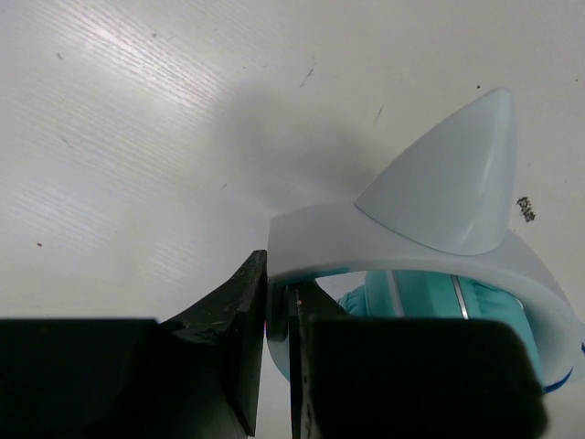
> the depth at pixel x=452, y=315? (in m)
About 0.117 metres.
> In terms of distance to the camera, which is greater: pixel x=302, y=97 or pixel x=257, y=273?
Pixel x=302, y=97.
> Now find how far pixel x=257, y=273 is from pixel x=452, y=315. (in m)
About 0.066 metres.
> What's the camera depth reading for pixel x=449, y=347? (in m)
About 0.033 metres.
> How far off is pixel x=404, y=70 from whoever took this picture? (in m)
About 0.281 metres.
> Estimate the distance that separates pixel x=449, y=347 and pixel x=302, y=97. (in m)
About 0.264 metres.
> From where this photo was taken, how far away is pixel x=27, y=153? (in m)
About 0.255 metres.
> what is distance of pixel x=201, y=39 to the camera
(in m)
About 0.252 metres.
